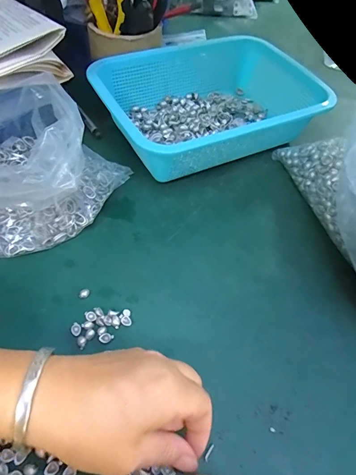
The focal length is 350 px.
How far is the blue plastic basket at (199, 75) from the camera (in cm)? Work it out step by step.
Edges: (86, 70), (336, 103)
True size ~ 32.6 cm
Apparent size = sqrt((336 - 86)**2 + (103 - 70)**2) = 252 px
Distance = focal length * true size / apparent size = 350 * 32.6 / 252 = 45.3 cm
